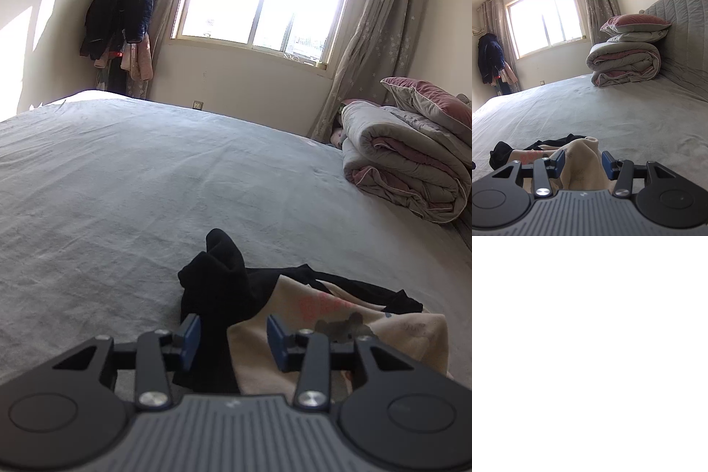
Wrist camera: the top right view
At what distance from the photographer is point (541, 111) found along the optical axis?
2.352 ft

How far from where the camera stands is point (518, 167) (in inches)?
2.95

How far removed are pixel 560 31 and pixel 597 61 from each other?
6.212 feet

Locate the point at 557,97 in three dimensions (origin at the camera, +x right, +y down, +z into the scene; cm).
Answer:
(-21.9, -14.0, 88.2)

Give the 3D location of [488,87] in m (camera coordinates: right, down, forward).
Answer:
(-1.990, -0.609, 2.061)

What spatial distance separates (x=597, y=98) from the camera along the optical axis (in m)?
0.692

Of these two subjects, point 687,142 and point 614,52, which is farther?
point 614,52

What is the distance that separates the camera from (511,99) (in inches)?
47.76

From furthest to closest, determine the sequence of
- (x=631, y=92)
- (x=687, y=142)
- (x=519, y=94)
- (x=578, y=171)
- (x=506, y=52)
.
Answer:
1. (x=506, y=52)
2. (x=519, y=94)
3. (x=631, y=92)
4. (x=687, y=142)
5. (x=578, y=171)

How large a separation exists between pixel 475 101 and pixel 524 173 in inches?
101.72

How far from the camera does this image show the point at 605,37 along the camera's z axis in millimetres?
1976

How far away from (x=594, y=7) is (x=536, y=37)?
122.7 cm

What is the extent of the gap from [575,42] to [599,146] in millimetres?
2246

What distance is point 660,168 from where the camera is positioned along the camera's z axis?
7.7cm

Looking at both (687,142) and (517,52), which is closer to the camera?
(687,142)

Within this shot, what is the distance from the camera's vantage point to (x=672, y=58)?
699 mm

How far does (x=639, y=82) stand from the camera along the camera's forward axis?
0.809 m

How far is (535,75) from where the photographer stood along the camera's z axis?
2338 millimetres

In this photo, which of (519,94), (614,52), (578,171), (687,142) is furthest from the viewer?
(519,94)

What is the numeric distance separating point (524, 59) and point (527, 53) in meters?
0.131

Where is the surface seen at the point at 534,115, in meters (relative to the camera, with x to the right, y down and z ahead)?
(-0.296, -0.015, 0.686)

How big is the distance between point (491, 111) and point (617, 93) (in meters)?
1.124

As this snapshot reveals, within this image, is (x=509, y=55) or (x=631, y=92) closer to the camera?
(x=631, y=92)
